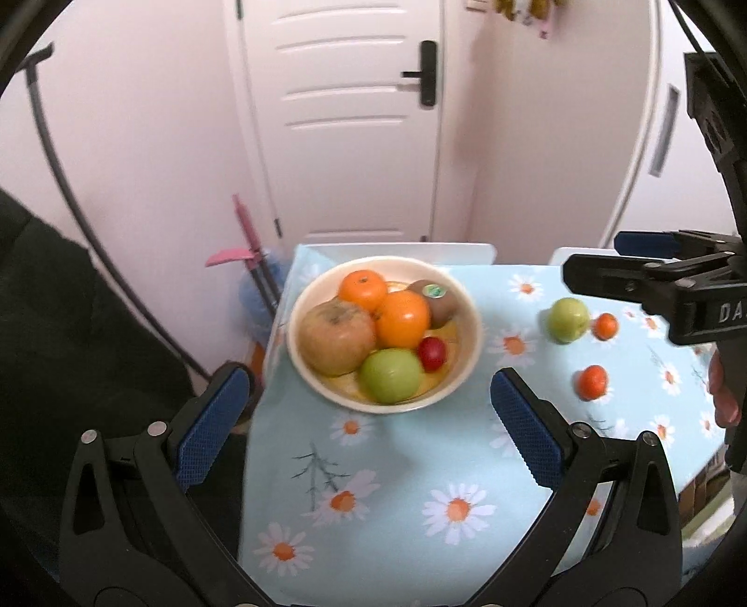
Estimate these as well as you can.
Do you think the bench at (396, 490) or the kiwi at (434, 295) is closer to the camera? The bench
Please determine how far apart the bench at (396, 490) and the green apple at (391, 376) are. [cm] Approx. 10.5cm
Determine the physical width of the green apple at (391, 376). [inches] Approx. 2.2in
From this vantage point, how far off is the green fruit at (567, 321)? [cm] Approx. 27.1cm
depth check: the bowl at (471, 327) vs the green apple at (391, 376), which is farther The bowl
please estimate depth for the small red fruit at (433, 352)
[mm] Approx. 268mm
